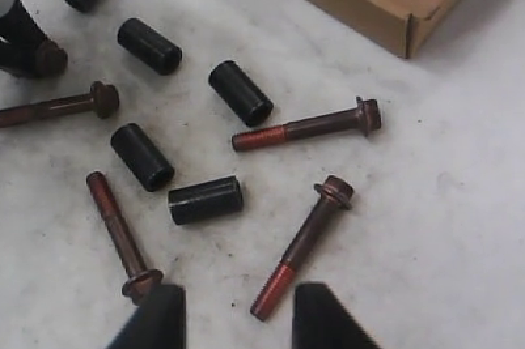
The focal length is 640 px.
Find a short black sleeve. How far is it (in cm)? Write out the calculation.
Position in the image: (204, 199)
Edge pixels: (169, 209), (243, 192)
Apparent size = √((243 − 169)² + (209 − 192)²) = 76 px
Physical size ≈ 3.7 cm
Distance from the camera = focal length × physical size / apparent size = 640 × 3.7 / 76 = 31.2 cm
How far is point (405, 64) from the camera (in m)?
0.332
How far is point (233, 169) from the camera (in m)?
0.327
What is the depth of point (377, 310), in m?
0.290
